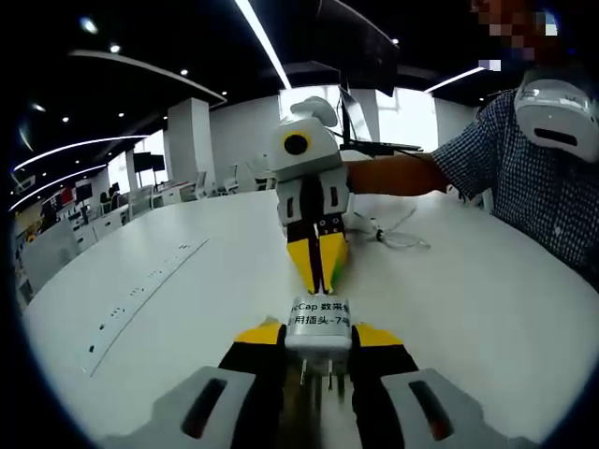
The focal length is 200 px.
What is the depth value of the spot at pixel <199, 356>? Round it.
4 in

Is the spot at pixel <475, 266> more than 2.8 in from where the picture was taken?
Yes

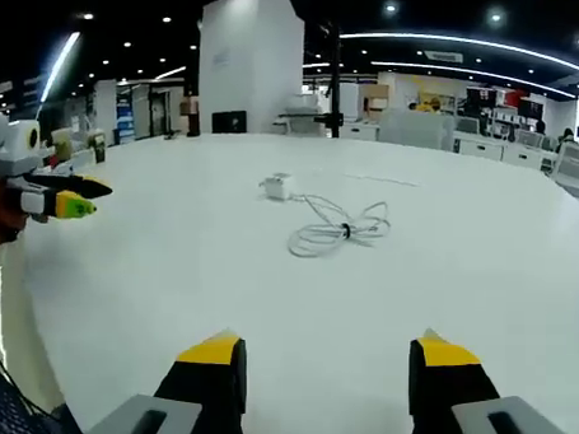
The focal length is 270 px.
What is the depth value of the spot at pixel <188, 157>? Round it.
33 in

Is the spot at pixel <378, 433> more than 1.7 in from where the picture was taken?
Yes

